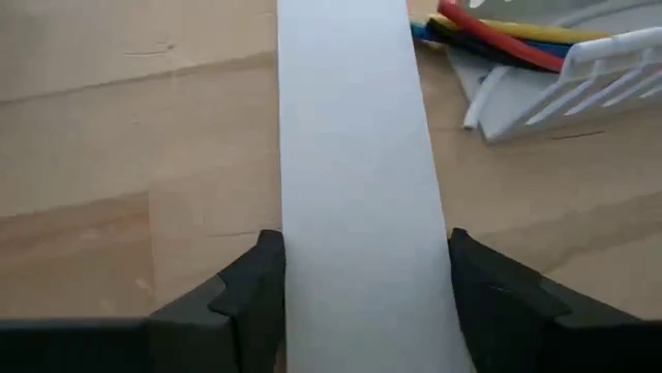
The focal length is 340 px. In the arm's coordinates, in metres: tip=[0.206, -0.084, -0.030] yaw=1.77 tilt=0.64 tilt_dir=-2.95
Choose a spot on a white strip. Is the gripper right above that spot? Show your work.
White strip: at (358, 187)
Where the gripper would land: (364, 247)
Error right in the picture ~ -0.003 m
Error up in the picture ~ 0.017 m
Picture right, in the arm's axes = (cos(yaw), sin(yaw)) = (cos(1.77), sin(1.77)) = (-0.198, 0.980)
Picture up, in the arm's axes = (-sin(yaw), cos(yaw)) = (-0.980, -0.198)
Move = error right * picture right + error up * picture up = -0.003 * (-0.198, 0.980) + 0.017 * (-0.980, -0.198) = (-0.016, -0.006) m
Target = tip + move = (0.206, -0.084) + (-0.016, -0.006) = (0.190, -0.090) m
Distance to move = sqrt((-0.016)**2 + (-0.006)**2) = 0.017 m
Lined up (within 0.02 m)? 0.017 < 0.02, so yes
